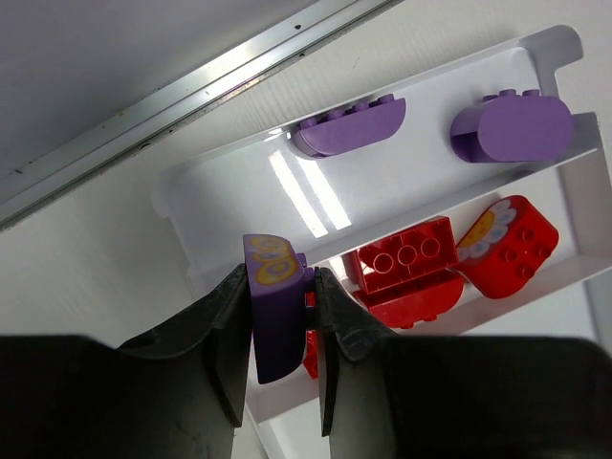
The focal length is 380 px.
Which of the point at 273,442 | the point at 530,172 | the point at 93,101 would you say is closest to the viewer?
the point at 93,101

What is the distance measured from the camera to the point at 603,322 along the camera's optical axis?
28.0 centimetres

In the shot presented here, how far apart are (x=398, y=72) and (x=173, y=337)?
0.23 meters

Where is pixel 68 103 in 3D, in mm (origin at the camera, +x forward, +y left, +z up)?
(204, 126, 71)

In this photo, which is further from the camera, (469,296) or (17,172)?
(469,296)

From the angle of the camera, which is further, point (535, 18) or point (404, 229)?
point (535, 18)

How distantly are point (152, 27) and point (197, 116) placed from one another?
0.06 meters

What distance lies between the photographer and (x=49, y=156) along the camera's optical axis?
22.9cm

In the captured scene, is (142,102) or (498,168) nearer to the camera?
(142,102)

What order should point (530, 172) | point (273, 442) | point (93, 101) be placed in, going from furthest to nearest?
1. point (273, 442)
2. point (530, 172)
3. point (93, 101)

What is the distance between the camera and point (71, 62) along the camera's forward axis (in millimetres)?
170

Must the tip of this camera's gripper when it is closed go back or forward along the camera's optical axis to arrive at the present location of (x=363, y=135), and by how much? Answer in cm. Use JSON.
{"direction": "forward", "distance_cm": 6.2}

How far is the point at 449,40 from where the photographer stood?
24.2 cm

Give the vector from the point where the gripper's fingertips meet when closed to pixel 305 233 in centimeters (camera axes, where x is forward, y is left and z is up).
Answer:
(9.6, -1.0, 1.6)

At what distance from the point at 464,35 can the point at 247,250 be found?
21.0 cm

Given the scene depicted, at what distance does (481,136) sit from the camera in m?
0.22

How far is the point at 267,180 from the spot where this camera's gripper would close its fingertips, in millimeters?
103

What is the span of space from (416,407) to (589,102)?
12.71 inches

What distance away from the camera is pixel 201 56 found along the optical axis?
0.23 m

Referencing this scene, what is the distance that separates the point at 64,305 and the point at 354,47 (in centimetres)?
24.4

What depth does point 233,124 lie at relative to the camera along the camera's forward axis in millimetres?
230

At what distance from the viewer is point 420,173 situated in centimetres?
25.1

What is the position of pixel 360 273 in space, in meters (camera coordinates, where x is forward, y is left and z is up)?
(0.235, -0.038, -0.026)

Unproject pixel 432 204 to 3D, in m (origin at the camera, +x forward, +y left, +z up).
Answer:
(0.247, -0.088, 0.019)

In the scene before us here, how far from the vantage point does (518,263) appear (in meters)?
0.23

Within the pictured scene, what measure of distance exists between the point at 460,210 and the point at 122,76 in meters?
0.23

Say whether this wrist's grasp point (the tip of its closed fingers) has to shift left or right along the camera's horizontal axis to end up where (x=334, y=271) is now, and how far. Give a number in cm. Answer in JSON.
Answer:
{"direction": "right", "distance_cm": 2.9}
